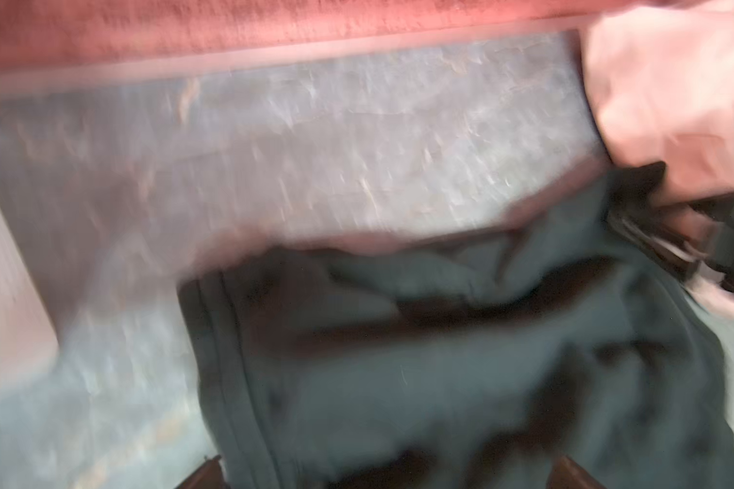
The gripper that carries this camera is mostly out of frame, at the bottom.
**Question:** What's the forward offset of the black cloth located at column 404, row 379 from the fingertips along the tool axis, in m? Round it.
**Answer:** 0.11 meters more.

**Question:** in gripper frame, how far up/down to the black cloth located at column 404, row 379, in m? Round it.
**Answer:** The gripper should go 0.06 meters down.

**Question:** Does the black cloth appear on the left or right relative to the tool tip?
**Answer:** Right, as far as I can tell.

